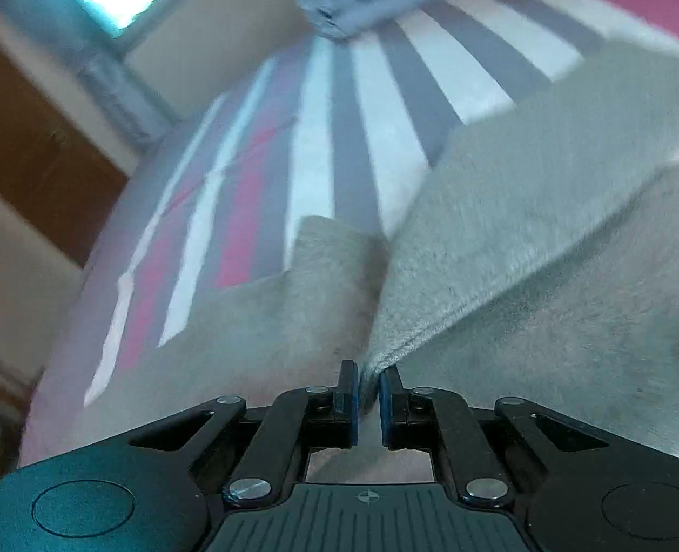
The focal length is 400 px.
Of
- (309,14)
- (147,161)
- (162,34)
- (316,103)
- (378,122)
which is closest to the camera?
(378,122)

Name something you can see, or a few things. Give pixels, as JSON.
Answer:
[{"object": "brown wooden door", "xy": [7, 129]}, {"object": "grey pants", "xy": [531, 237]}]

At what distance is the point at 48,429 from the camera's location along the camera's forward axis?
471mm

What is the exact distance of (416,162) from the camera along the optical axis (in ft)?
1.134

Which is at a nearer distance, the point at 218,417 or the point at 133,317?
the point at 218,417

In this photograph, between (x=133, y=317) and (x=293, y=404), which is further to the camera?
(x=133, y=317)

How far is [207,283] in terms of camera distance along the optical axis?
420mm

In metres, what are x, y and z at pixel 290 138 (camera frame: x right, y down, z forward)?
(-0.070, -0.190, 0.532)

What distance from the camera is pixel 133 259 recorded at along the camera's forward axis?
614mm

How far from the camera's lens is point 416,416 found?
91 mm

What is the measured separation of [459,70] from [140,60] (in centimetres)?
153.1

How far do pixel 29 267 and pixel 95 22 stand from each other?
145.6 centimetres

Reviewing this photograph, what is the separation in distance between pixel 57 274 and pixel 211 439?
2.667 m

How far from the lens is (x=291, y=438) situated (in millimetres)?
74

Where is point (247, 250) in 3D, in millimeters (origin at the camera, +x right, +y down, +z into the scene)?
(-97, -27, 413)

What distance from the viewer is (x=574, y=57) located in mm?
316

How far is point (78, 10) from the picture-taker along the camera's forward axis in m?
1.138

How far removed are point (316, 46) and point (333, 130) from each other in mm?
481
